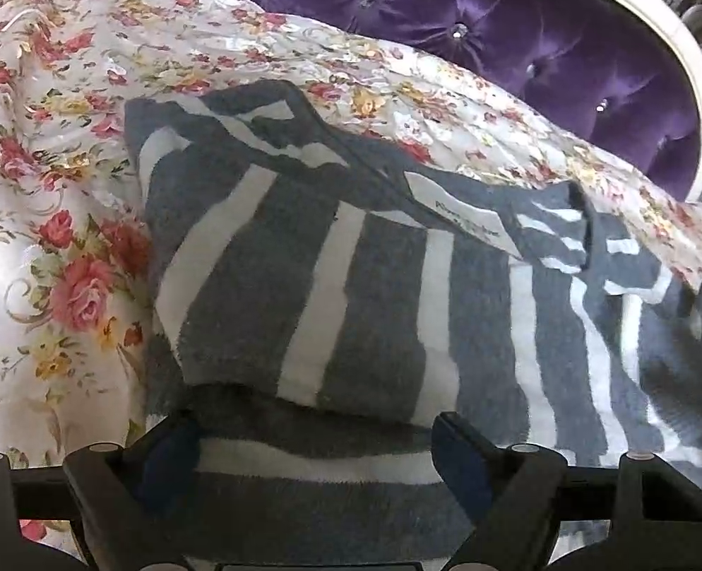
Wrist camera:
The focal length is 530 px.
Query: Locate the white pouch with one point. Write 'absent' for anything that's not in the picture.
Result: absent
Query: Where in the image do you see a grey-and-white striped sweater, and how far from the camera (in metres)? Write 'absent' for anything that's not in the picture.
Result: (x=323, y=317), 0.178 metres
